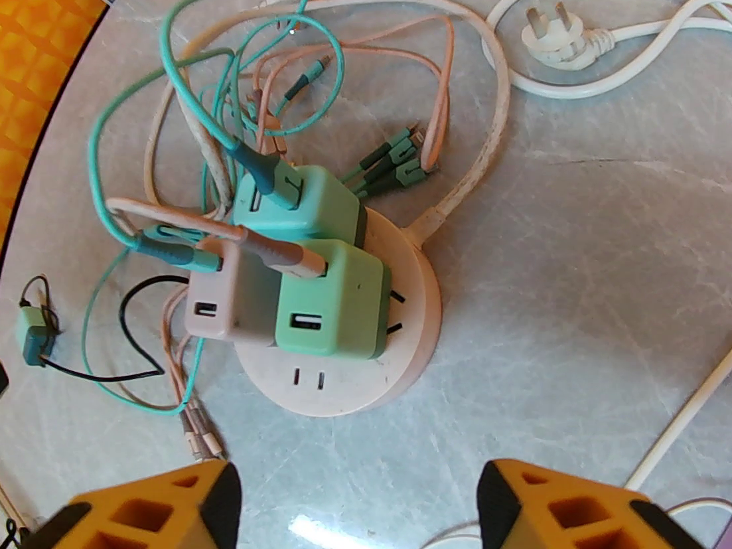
Aligning the claw with the white three-pin plug located at x=557, y=38 in the gripper's frame takes 102 millimeters to the right and 94 millimeters up.
The separation between the fingertips and the socket located at x=309, y=385 measures 104 millimeters.
The side offset from the fingertips to the teal plug located at x=333, y=314 works out to 6 millimeters to the left.
